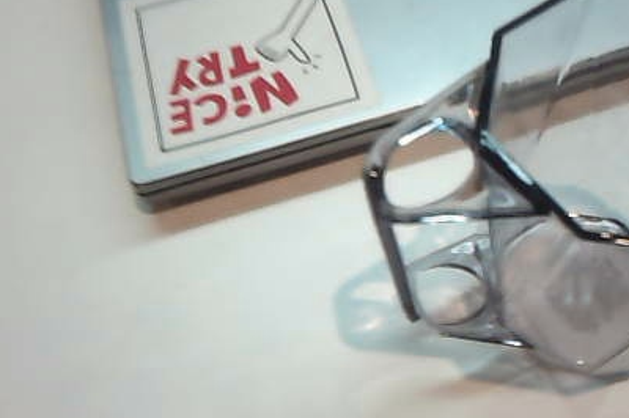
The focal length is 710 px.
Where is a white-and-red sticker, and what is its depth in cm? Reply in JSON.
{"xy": [246, 51], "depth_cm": 28.2}
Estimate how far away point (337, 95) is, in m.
0.269
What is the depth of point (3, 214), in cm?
27.6
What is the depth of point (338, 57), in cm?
27.8
